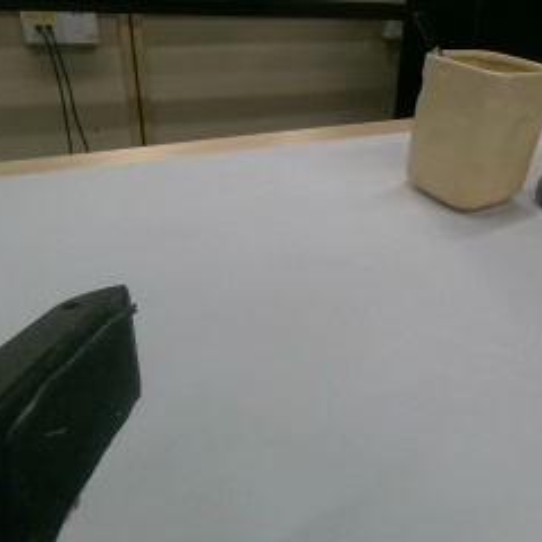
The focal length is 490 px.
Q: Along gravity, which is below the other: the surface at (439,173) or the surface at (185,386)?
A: the surface at (185,386)
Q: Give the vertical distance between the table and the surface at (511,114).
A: ~0.081 m
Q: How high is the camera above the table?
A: ~0.170 m
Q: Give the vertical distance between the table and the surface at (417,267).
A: ~0.000 m
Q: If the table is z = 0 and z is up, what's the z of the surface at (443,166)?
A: ~0.034 m
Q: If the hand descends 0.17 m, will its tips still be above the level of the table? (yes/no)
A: no
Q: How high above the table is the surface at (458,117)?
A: ~0.073 m
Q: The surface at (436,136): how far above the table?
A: ~0.053 m
